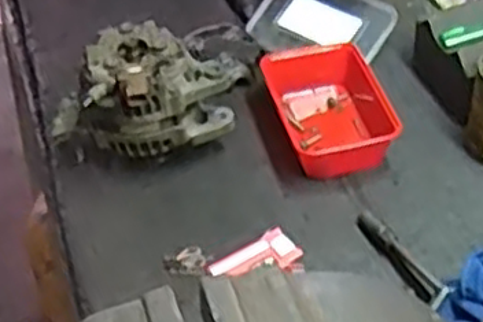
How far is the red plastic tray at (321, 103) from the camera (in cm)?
95.3
